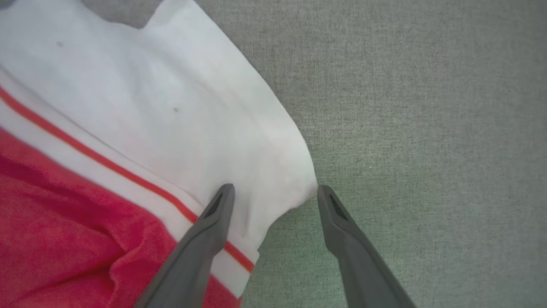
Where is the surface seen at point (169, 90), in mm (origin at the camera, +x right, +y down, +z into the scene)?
(-54, -33, 110)

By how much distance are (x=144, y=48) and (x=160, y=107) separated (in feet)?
0.11

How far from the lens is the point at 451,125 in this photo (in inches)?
5.11

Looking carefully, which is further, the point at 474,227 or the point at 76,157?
the point at 474,227

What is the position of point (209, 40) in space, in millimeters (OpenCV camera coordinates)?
(-35, -62, 116)

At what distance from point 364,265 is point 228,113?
90mm

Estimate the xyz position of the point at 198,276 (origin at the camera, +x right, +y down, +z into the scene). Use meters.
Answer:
(-0.023, 0.038, 0.065)

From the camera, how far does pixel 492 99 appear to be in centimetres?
13.6

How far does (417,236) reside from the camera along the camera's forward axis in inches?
4.85

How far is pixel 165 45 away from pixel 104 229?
9.9cm

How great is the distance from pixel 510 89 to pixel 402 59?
8.5cm

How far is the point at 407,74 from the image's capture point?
13.0cm

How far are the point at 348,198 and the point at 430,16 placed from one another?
133 mm

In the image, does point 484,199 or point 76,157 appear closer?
point 76,157

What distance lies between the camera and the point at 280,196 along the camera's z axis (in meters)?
0.11

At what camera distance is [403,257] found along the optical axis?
122 millimetres

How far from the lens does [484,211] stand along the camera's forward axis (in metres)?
0.13

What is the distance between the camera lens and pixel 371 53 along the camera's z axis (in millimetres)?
129

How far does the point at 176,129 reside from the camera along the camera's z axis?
0.359 ft
